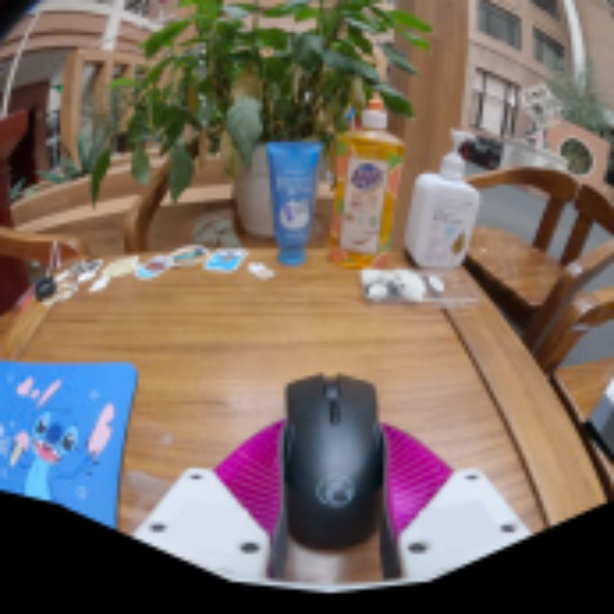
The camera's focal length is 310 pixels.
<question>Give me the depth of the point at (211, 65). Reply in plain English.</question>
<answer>The camera sees the point at (211, 65) at a depth of 553 mm.</answer>
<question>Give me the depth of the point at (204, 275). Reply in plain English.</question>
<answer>The camera sees the point at (204, 275) at a depth of 390 mm.</answer>
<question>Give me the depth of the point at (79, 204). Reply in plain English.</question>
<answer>The camera sees the point at (79, 204) at a depth of 1631 mm.</answer>
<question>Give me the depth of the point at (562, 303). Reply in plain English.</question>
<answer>The camera sees the point at (562, 303) at a depth of 536 mm.</answer>
